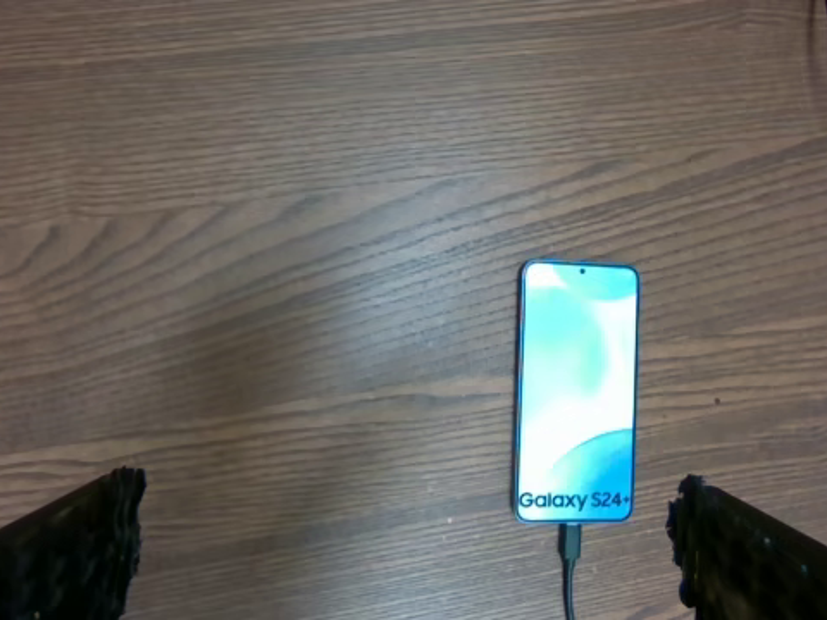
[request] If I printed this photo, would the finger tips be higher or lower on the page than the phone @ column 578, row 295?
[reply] lower
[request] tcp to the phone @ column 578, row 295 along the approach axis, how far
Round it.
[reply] 24 centimeters
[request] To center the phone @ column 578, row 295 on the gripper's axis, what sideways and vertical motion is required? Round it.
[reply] right 10 centimeters / down 7 centimeters
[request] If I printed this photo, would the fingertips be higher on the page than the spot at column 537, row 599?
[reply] yes
